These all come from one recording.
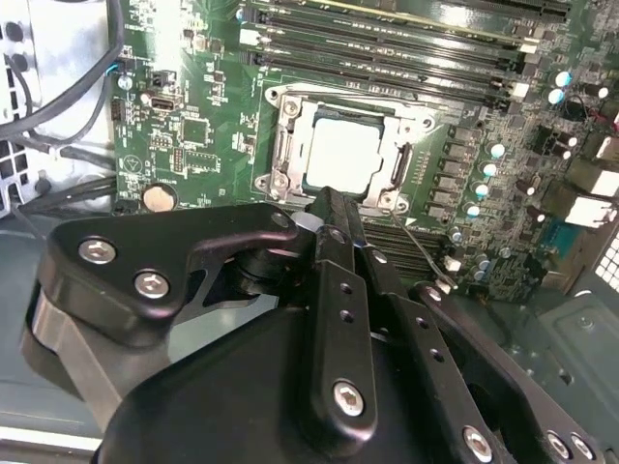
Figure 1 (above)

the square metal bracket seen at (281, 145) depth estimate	23.8 cm
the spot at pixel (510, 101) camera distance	21.0 cm
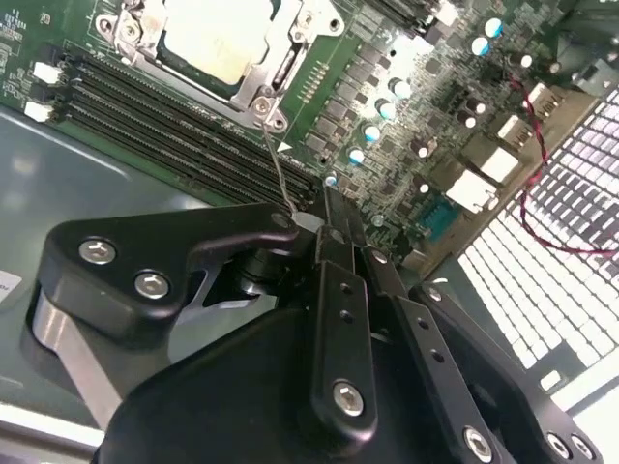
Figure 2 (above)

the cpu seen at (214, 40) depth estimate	18.2 cm
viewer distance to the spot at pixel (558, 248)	14.9 cm
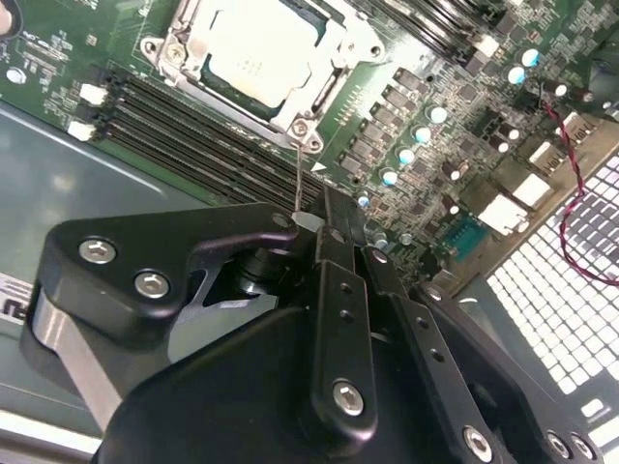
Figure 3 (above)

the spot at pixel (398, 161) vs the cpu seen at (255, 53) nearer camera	the cpu seen at (255, 53)
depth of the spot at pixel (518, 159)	21.4 cm
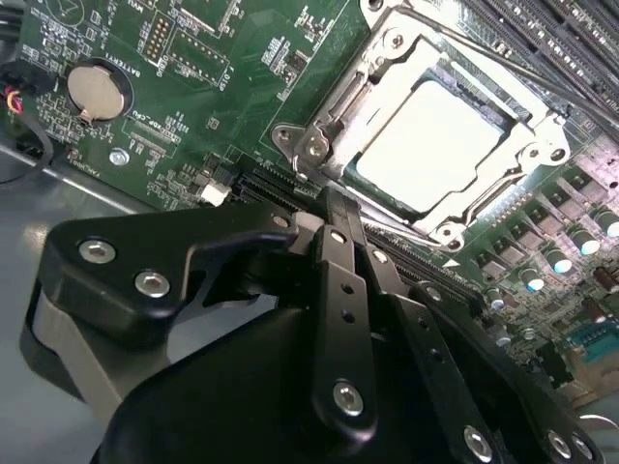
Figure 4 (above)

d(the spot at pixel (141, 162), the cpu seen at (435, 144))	12.1 cm
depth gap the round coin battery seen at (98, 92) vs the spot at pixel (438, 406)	7.0 cm
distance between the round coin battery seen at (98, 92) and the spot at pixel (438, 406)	14.8 cm
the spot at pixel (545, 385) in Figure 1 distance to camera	21.9 cm
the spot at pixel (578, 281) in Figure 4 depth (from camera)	19.5 cm
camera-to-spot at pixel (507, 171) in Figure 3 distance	21.4 cm
